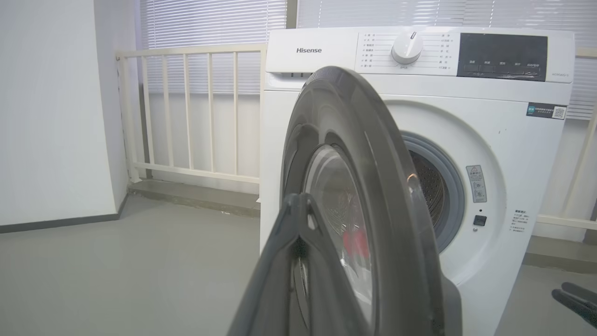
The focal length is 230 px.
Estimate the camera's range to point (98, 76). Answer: 1175 mm.
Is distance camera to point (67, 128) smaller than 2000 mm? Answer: Yes.
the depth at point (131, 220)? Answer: 1352 mm.
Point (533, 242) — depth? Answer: 1166 mm.
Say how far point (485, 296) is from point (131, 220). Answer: 1679 mm.
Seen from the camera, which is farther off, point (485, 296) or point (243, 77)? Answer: Point (243, 77).
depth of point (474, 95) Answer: 411 mm.
